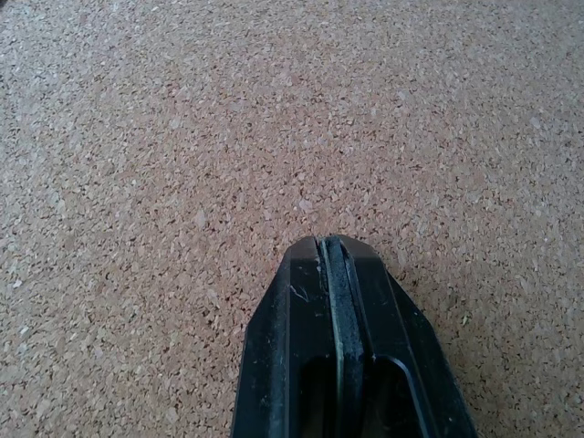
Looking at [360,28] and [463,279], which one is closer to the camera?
[463,279]

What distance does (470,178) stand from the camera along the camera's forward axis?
11.7cm

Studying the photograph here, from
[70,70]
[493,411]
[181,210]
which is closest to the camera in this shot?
[493,411]

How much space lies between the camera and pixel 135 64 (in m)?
0.136

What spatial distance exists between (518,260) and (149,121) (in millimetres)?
127

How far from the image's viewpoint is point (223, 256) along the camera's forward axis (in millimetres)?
106

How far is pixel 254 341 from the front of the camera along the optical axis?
6.5 cm

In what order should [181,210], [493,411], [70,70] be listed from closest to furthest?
1. [493,411]
2. [181,210]
3. [70,70]

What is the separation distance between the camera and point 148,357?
9.5 centimetres

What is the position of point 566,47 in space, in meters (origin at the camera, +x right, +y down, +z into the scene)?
(0.108, -0.068, 0.140)

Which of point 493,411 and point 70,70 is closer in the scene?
point 493,411

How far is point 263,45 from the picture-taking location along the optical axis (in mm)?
140

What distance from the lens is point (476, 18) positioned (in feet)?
0.480

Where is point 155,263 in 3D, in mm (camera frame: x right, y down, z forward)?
(-40, 12, 105)

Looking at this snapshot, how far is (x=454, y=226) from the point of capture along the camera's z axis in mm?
110

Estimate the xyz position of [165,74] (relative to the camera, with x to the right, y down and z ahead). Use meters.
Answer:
(-0.047, -0.055, 0.134)

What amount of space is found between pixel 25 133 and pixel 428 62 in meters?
0.148

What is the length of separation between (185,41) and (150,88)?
0.026 metres

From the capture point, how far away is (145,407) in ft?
0.296

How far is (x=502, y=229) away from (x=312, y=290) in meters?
0.074

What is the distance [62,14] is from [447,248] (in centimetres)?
17.3
